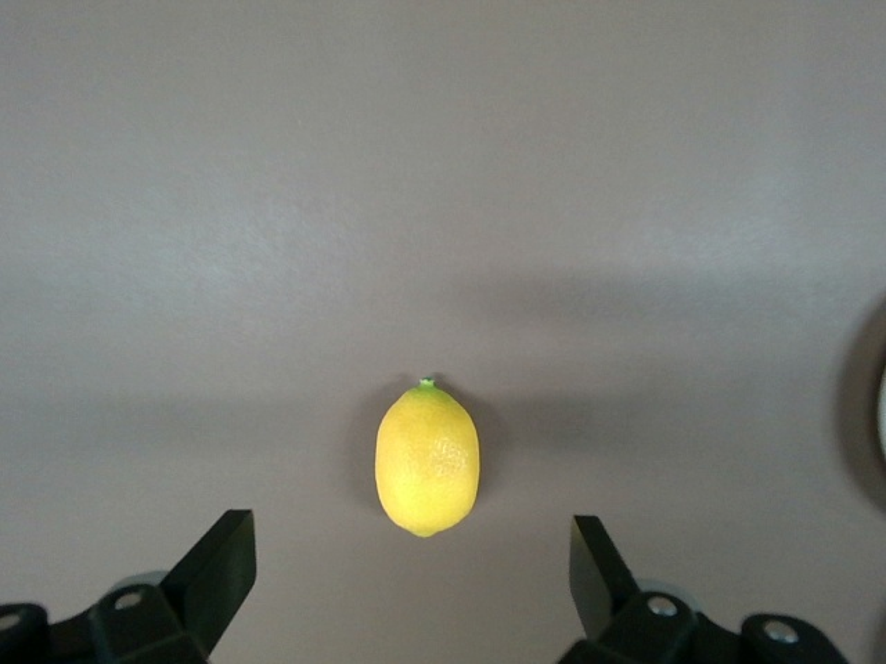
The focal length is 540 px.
Input: Tell me the actual length of the lemon.
Output: Roughly 9.3cm.
Input: How wide is the lemon where the fingers would close on it?
Output: Close to 5.9cm.
